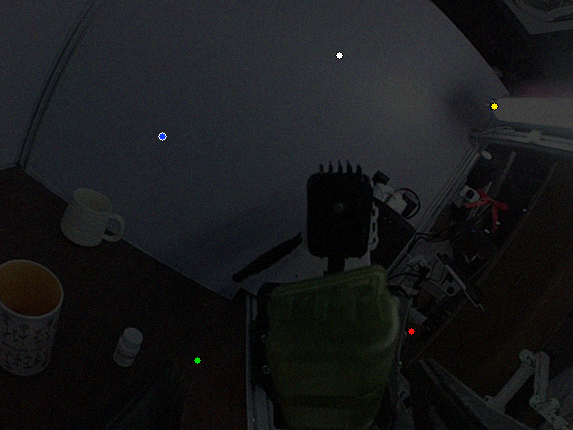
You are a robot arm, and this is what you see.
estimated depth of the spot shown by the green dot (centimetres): 47
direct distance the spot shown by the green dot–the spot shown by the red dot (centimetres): 71
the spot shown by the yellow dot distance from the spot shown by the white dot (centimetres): 39
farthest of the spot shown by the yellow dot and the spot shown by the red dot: spot shown by the red dot
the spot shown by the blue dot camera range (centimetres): 63
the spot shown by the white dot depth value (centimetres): 63
